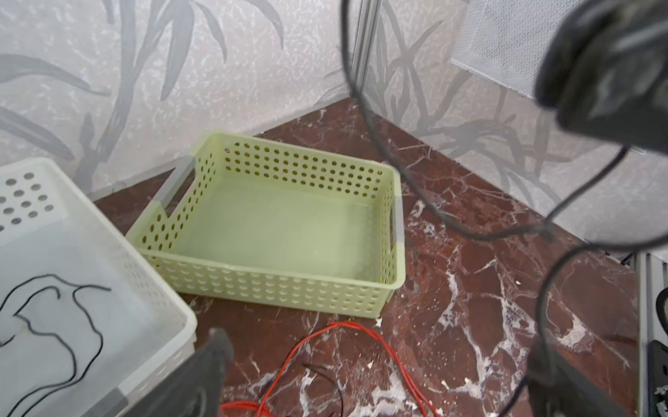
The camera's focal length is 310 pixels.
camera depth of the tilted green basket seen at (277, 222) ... 49.0 cm
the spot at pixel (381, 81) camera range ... 80.1 cm
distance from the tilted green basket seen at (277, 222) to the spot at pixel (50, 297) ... 24.9 cm
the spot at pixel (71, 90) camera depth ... 43.1 cm
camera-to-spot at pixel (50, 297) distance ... 38.7 cm
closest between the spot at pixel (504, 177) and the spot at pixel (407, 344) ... The spot at pixel (407, 344)
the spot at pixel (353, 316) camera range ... 41.2 cm
